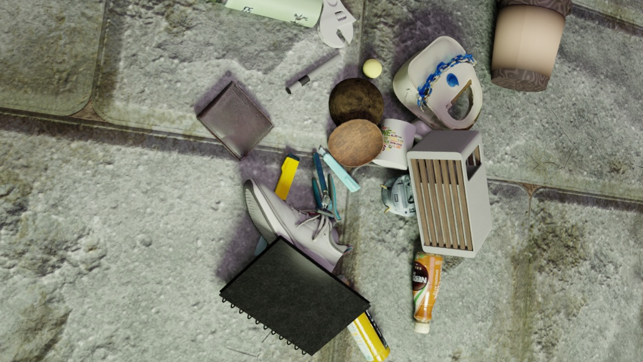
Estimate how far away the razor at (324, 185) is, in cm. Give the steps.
Opposite edges: (317, 153), (326, 211)
Real size across the view ~ 11.4 cm
Apparent size = sqrt((326 - 317)**2 + (211 - 153)**2) = 59 px
Focal length ~ 570 px
Depth = focal length * real size / apparent size = 570 * 11.4 / 59 = 110.1 cm
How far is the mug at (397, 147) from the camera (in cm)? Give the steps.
Opposite edges: (401, 120), (389, 168)
Real size across the view ~ 10.4 cm
Apparent size = sqrt((401 - 389)**2 + (168 - 120)**2) = 49 px
Depth = focal length * real size / apparent size = 570 * 10.4 / 49 = 121.0 cm
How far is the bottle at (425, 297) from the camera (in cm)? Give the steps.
Opposite edges: (428, 253), (419, 333)
Real size across the view ~ 17.0 cm
Apparent size = sqrt((428 - 419)**2 + (333 - 253)**2) = 81 px
Depth = focal length * real size / apparent size = 570 * 17.0 / 81 = 119.6 cm
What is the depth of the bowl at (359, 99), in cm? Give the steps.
Opposite edges: (328, 102), (383, 102)
Real size across the view ~ 11.5 cm
Apparent size = 383 - 328 = 55 px
Depth = focal length * real size / apparent size = 570 * 11.5 / 55 = 119.2 cm
